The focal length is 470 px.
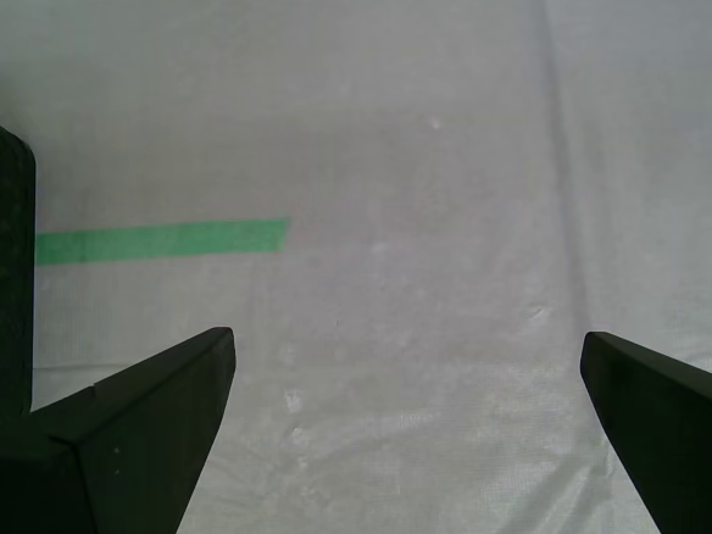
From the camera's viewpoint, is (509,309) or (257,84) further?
(257,84)

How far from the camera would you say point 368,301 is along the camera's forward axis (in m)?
0.264

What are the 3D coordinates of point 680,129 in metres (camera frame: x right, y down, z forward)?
(0.194, -0.082, 0.273)

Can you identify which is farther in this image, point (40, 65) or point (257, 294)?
point (40, 65)

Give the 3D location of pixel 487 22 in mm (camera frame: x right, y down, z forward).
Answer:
(81, -151, 286)

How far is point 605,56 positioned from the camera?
11.05 inches

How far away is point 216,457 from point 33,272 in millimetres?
149

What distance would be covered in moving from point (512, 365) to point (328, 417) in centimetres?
10.5

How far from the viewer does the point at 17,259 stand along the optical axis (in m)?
0.260

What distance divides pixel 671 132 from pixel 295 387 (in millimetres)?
265

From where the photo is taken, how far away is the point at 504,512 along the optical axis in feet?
0.806

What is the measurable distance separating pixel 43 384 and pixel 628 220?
13.53 inches

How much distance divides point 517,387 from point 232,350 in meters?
0.193

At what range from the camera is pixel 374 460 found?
25.2cm

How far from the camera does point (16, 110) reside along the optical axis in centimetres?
28.8

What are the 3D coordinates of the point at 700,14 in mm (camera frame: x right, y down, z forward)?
(214, -157, 283)

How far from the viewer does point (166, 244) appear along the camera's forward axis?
273mm

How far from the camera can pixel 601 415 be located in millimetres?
97

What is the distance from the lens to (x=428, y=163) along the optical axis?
275 mm

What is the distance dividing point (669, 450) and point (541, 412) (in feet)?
0.613

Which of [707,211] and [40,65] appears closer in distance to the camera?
[707,211]
